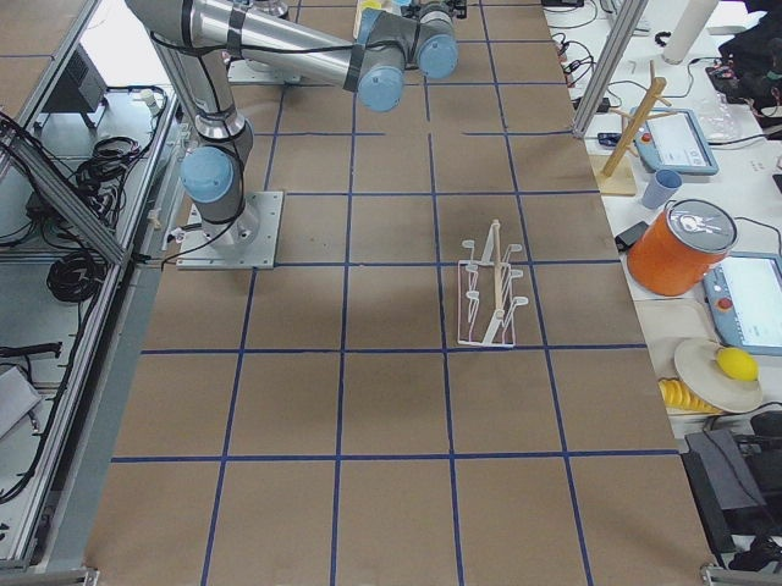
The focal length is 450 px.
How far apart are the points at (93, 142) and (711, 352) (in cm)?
275.2
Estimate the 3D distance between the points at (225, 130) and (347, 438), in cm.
76.2
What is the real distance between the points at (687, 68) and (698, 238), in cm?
103.4
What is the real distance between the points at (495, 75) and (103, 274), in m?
1.765
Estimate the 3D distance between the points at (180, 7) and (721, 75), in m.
1.853
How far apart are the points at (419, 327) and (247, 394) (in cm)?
42.4
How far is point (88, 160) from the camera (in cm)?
223.4
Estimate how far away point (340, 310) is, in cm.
111.6
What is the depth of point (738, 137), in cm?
150.2
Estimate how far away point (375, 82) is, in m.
0.761
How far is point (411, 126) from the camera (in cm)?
144.0
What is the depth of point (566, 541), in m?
0.866
